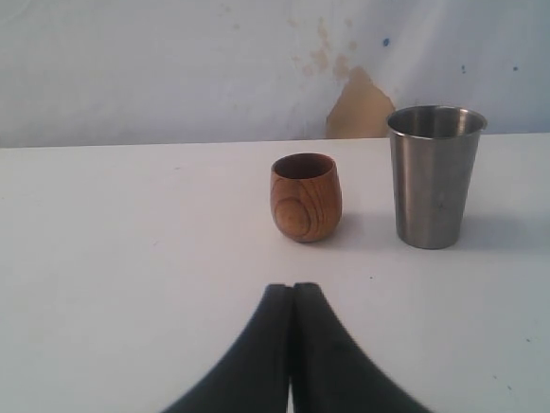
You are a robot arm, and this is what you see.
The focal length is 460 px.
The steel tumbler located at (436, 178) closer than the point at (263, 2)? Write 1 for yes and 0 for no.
1
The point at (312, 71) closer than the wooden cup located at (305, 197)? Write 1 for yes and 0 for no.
0
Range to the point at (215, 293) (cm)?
41.2 centimetres
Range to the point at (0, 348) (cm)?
37.7 centimetres
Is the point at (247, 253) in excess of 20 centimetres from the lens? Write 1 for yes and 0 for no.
1
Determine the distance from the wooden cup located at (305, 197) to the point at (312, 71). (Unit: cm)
34.0 centimetres
